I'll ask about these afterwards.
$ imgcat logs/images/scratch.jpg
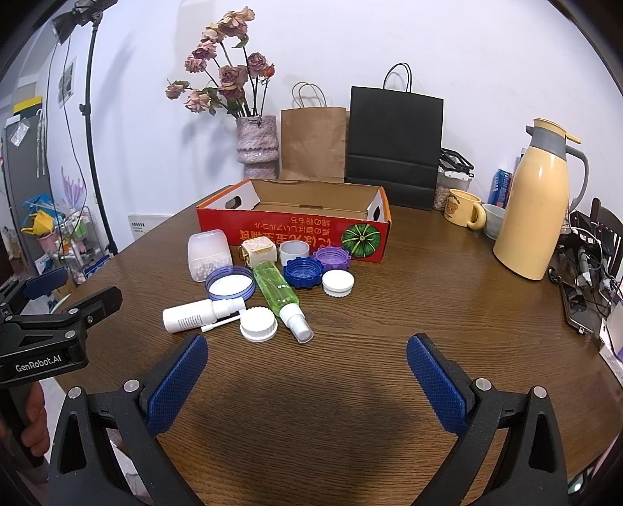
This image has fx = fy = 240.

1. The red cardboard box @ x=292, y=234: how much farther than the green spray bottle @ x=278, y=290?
10.4 cm
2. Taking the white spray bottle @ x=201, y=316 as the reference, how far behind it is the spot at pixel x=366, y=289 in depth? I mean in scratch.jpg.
7.5 cm
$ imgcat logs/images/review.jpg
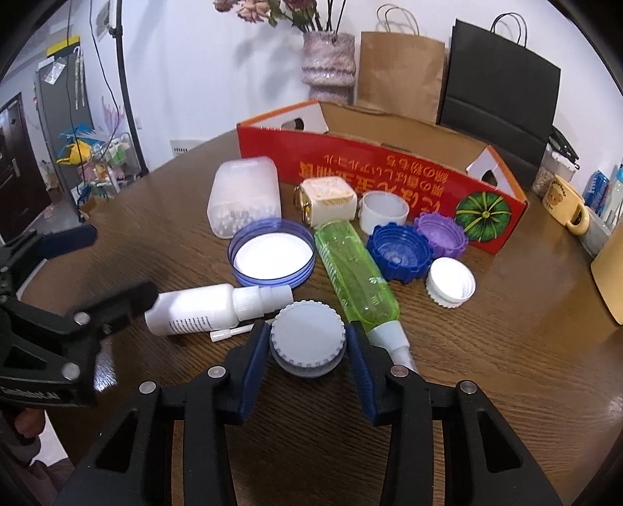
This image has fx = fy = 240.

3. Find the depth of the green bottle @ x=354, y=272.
14.5 cm
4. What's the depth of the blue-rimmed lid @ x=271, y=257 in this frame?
18.4 cm
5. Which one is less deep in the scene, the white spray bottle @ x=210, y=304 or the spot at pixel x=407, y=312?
the white spray bottle @ x=210, y=304
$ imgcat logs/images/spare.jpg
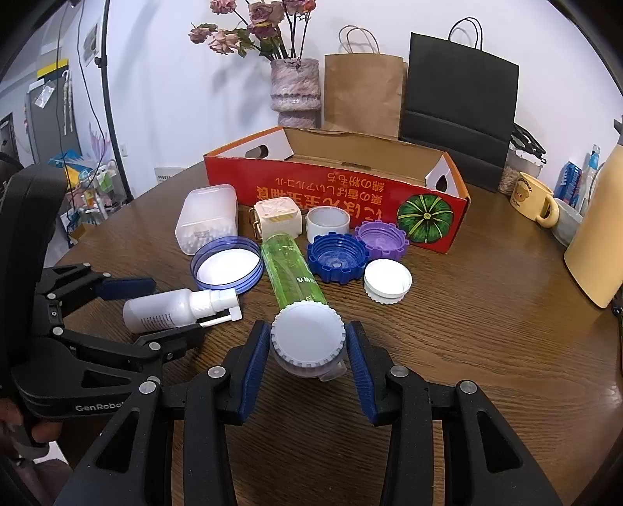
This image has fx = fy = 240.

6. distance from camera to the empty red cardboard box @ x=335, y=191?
24.1 cm
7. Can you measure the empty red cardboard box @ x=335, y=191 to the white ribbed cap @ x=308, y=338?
17.5 cm
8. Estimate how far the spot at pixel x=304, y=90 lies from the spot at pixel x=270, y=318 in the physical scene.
54.1 cm
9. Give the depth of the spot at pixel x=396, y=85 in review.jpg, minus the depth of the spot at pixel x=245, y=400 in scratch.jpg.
22.3 cm
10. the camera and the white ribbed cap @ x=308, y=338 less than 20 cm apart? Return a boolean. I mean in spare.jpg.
true
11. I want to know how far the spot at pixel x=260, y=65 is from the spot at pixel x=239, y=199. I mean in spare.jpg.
57.7 cm
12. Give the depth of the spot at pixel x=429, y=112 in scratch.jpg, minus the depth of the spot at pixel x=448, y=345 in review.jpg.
32.9 cm
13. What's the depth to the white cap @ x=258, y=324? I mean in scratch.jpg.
23.8 cm
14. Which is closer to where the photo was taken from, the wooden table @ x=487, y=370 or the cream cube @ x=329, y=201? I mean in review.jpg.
the wooden table
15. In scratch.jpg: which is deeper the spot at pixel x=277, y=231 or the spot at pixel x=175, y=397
the spot at pixel x=277, y=231
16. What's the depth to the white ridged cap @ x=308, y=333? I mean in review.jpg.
11.2 cm
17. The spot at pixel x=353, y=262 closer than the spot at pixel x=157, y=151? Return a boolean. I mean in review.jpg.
true
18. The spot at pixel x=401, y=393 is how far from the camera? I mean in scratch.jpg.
18.2 cm
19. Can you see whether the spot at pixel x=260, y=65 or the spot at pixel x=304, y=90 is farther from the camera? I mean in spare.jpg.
the spot at pixel x=260, y=65
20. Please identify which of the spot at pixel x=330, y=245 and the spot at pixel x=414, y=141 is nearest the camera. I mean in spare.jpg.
the spot at pixel x=330, y=245
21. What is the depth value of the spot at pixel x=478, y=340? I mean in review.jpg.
13.7 cm
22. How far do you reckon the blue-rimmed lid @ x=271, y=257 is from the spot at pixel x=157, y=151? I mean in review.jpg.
140.8 cm
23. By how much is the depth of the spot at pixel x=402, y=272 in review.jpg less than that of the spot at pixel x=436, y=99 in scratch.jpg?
28.0 cm
